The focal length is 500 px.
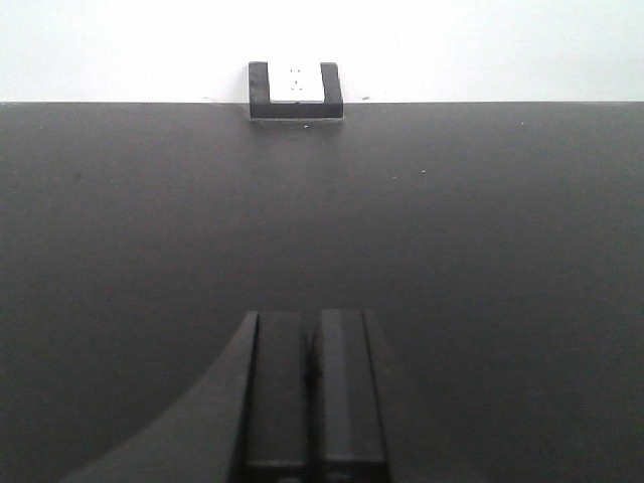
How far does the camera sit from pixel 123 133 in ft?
2.24

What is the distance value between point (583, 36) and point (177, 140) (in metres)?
0.71

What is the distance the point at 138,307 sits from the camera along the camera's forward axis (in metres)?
0.36

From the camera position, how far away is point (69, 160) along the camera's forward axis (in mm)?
596

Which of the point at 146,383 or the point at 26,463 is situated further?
the point at 146,383

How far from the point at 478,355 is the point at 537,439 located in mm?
66

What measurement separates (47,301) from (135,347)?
0.290 ft

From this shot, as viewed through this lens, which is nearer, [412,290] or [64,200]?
[412,290]

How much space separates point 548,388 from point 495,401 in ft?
0.13

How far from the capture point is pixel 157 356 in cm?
32.3

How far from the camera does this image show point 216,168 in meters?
0.59

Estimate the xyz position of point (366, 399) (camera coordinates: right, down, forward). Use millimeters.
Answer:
(10, 31, 86)

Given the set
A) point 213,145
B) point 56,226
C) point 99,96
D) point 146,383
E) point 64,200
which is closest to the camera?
point 146,383

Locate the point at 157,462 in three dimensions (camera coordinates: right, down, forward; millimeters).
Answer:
(-20, 32, 67)

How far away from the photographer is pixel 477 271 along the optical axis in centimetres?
42.3

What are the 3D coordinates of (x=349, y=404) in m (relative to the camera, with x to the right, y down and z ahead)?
(0.007, 0.031, 0.085)

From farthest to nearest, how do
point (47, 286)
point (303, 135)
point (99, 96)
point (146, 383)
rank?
point (99, 96) → point (303, 135) → point (47, 286) → point (146, 383)

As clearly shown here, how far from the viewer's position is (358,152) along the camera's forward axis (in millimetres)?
658

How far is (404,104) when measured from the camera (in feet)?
2.85

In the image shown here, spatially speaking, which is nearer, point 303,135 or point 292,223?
point 292,223

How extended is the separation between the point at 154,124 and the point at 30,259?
1.158ft

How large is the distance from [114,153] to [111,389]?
15.44 inches

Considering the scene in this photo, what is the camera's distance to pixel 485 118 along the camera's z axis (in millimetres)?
812
